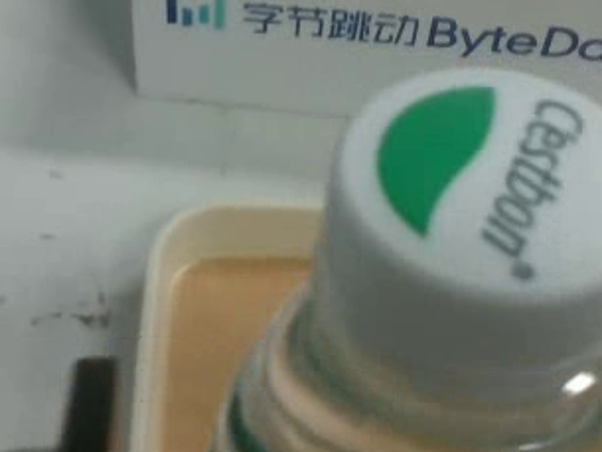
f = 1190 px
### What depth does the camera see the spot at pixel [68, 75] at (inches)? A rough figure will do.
Around 15 in

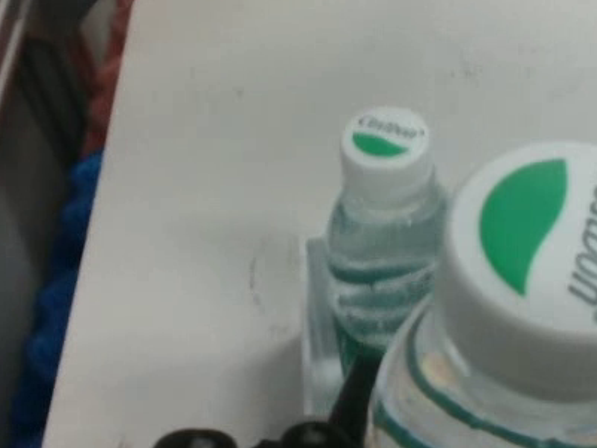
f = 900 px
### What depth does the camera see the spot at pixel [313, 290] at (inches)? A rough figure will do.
Around 17 in

